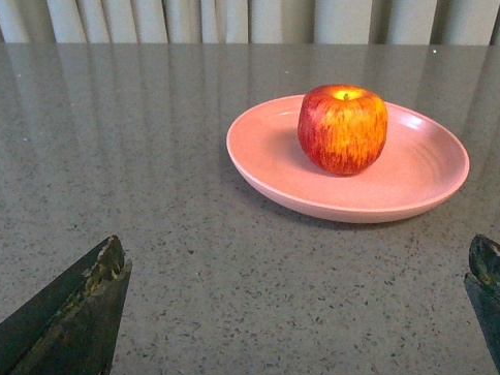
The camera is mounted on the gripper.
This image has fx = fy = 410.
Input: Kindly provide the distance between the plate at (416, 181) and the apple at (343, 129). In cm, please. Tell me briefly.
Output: The Euclidean distance from the plate at (416, 181) to the apple at (343, 129) measures 8.0 centimeters.
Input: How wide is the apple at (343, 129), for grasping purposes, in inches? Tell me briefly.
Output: Width-wise, the apple at (343, 129) comes in at 2.7 inches.
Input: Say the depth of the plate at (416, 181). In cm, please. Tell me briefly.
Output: The estimated depth of the plate at (416, 181) from the camera is 32.8 centimeters.
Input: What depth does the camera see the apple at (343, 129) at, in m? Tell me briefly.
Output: Seen from the camera, the apple at (343, 129) lies at a depth of 0.303 meters.
